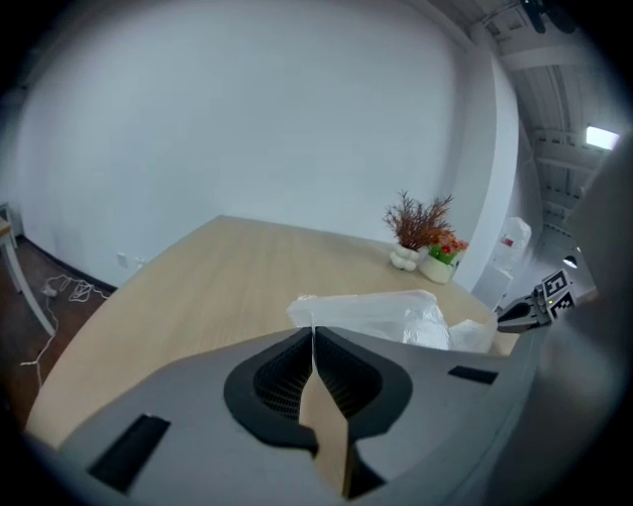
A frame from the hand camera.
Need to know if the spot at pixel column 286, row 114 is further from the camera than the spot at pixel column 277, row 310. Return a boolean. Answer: True
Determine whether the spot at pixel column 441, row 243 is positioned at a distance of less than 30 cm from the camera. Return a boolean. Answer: False
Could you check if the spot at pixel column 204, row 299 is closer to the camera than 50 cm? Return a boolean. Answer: True
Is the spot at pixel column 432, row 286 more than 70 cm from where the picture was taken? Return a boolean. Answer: False
